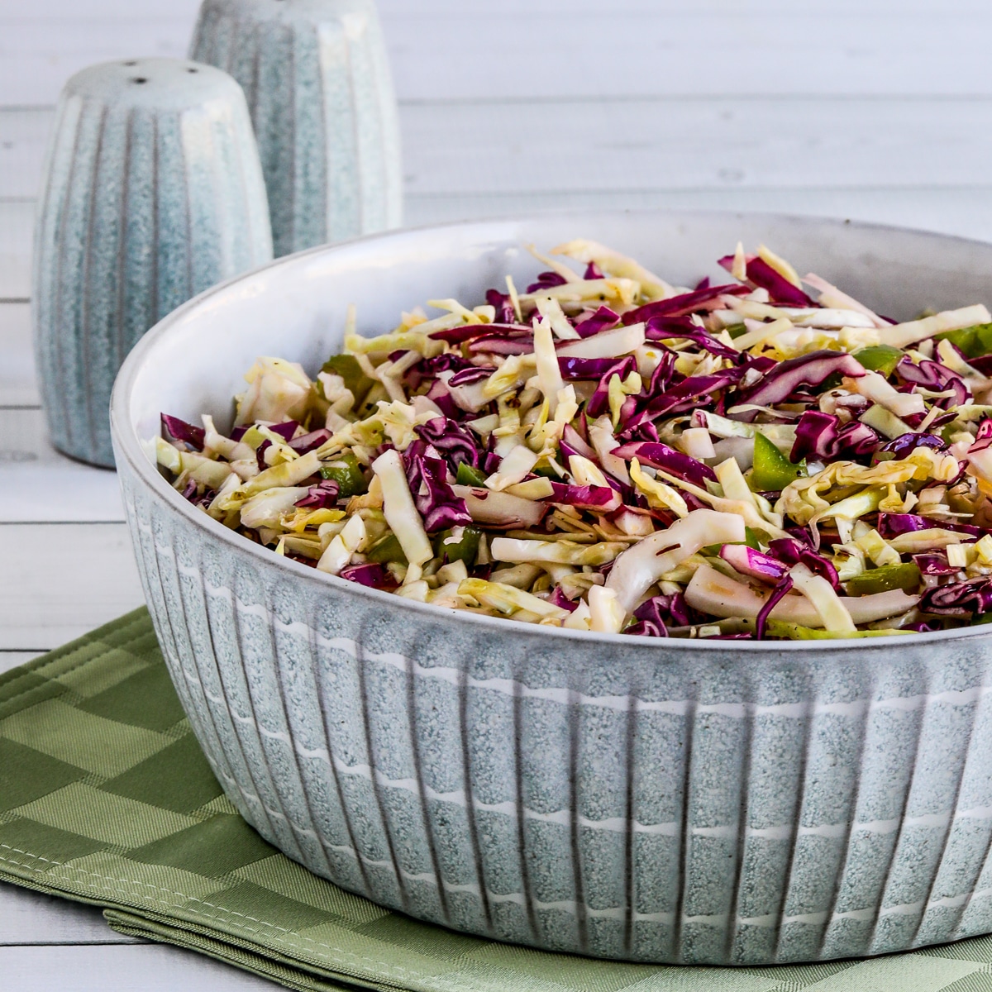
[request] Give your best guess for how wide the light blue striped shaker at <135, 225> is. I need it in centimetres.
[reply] Roughly 5.2 cm
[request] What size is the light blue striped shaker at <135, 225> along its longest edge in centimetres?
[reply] Roughly 9.2 cm
